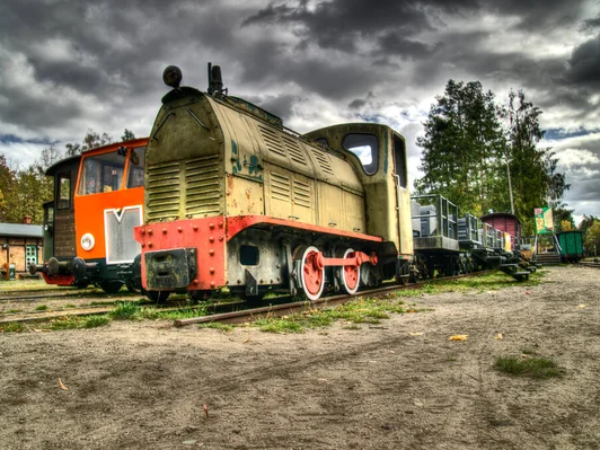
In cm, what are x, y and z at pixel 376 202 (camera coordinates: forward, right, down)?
(1048, 170, -50)

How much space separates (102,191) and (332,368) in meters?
9.20

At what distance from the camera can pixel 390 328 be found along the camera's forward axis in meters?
5.28

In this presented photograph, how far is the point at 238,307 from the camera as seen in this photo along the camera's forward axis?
776cm

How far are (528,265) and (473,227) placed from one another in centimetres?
228

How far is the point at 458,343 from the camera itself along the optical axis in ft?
14.0

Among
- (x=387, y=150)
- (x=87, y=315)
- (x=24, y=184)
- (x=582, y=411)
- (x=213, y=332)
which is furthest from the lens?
(x=24, y=184)

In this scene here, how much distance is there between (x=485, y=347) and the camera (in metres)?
4.03

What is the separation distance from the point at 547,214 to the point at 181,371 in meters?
35.4

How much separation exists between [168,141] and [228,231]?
6.43 feet

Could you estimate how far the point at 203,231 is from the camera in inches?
251

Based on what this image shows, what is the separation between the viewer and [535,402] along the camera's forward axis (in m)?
2.63

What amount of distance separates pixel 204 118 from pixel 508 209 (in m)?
36.8

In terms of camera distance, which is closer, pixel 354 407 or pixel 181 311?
pixel 354 407

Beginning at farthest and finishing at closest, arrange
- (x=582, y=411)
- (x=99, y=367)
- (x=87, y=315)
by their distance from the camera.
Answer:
(x=87, y=315) > (x=99, y=367) > (x=582, y=411)

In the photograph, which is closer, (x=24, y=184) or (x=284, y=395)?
(x=284, y=395)

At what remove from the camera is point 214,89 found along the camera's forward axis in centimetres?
748

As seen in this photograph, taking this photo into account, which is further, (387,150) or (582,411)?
(387,150)

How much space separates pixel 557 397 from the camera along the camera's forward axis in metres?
2.69

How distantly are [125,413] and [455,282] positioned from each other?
11.7 meters

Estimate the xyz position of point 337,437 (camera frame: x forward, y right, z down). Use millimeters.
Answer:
(2203, 177, 995)

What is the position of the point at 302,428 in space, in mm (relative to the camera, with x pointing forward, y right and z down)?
(2320, 14, 1003)

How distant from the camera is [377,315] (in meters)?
6.27
